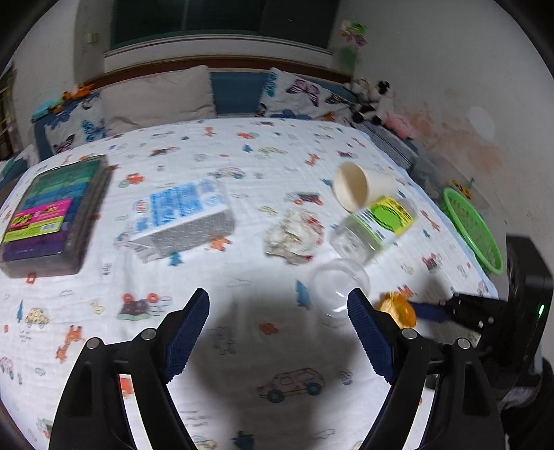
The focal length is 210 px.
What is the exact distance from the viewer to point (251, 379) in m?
0.143

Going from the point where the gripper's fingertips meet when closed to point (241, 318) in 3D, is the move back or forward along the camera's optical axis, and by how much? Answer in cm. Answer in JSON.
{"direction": "forward", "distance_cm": 4.7}

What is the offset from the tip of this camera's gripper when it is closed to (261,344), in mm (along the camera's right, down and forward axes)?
(-13, 58, 34)

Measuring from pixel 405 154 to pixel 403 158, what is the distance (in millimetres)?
27

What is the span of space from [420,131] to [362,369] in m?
1.411

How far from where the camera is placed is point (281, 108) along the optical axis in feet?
3.358

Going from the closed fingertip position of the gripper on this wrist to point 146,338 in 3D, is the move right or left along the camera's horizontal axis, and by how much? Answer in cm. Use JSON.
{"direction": "left", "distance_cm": 5.1}

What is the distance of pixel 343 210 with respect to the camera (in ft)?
0.970

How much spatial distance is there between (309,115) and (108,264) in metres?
1.199

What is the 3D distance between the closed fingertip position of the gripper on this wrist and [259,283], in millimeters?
75

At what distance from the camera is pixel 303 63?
1.469 metres

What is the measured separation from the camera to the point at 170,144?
1.151 feet

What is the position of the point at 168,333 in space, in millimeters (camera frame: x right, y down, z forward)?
(-43, 39, 70)

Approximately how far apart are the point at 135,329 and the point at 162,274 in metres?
0.064

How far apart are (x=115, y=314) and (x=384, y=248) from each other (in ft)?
0.929

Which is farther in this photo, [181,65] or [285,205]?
[181,65]

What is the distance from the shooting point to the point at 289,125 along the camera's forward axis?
0.489 m

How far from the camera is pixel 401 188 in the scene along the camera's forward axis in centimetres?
38.5

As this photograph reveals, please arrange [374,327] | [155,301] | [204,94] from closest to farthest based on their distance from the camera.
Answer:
[374,327], [155,301], [204,94]

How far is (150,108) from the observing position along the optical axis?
2.452 ft

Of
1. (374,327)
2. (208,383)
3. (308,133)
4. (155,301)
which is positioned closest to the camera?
(374,327)

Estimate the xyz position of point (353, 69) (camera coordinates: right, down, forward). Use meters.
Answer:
(0.653, -1.419, 1.319)

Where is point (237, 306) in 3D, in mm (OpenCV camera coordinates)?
(-36, 64, 184)

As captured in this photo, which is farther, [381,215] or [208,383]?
[381,215]

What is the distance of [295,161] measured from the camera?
36.6 centimetres

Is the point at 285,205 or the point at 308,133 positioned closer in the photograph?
the point at 285,205

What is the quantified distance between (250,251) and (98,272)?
0.179 meters
